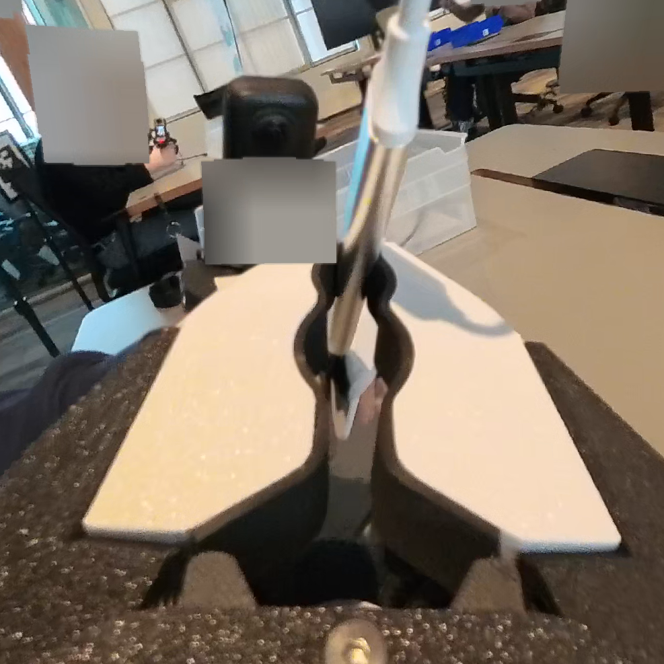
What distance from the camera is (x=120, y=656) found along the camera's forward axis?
0.176 feet

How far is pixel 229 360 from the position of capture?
0.295ft

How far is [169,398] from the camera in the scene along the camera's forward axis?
83 millimetres

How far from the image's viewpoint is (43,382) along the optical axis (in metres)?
0.363

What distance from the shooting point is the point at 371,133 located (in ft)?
0.273

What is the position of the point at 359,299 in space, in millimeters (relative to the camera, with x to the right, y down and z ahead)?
(6, -9, 124)

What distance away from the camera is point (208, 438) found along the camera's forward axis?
3.06 inches

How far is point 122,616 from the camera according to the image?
60 millimetres

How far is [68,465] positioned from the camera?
74mm

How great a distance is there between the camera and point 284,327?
0.096 m
